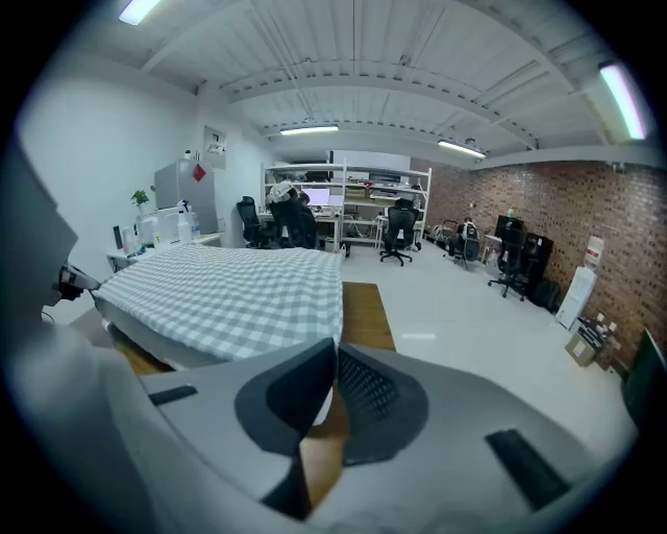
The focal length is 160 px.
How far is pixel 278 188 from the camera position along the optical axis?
1.712 m

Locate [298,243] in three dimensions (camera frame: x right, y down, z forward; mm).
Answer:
(-532, -305, 2136)

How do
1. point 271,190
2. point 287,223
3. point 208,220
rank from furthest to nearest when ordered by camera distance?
1. point 287,223
2. point 271,190
3. point 208,220

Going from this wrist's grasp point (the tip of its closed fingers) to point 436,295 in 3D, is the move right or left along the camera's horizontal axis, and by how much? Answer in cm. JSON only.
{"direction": "right", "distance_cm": 128.6}

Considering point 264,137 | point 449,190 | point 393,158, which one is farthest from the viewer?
point 393,158

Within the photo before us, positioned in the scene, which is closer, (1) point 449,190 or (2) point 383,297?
(2) point 383,297

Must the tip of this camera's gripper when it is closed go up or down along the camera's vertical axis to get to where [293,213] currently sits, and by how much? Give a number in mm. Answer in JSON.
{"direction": "up", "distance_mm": 739}

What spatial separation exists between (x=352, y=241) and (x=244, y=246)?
2465 millimetres

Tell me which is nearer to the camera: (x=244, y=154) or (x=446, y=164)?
(x=244, y=154)

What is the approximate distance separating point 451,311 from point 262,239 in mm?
2950

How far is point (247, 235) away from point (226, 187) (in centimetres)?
86.9

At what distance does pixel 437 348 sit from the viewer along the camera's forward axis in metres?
1.046

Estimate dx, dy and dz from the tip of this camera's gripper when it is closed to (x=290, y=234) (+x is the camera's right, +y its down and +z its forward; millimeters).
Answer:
(-631, -482, 1968)

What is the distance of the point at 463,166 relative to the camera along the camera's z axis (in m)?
3.166

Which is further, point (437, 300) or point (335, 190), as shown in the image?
point (335, 190)

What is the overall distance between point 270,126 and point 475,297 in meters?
5.217

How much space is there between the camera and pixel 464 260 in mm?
2611

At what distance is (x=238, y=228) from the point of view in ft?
8.165

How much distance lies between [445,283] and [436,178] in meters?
5.186

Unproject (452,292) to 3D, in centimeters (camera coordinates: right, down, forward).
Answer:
(160.4, 37.7, 184.0)

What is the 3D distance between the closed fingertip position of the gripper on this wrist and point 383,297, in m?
1.754

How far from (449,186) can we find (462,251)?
306.4 cm

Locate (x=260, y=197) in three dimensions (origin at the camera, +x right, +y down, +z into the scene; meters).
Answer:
(-1.830, -1.620, 3.338)

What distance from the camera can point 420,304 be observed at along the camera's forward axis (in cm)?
161.9

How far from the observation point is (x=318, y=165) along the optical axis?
10.145 ft

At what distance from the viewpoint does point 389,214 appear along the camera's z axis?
2.443 m

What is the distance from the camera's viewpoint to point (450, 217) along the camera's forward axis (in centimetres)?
435.7
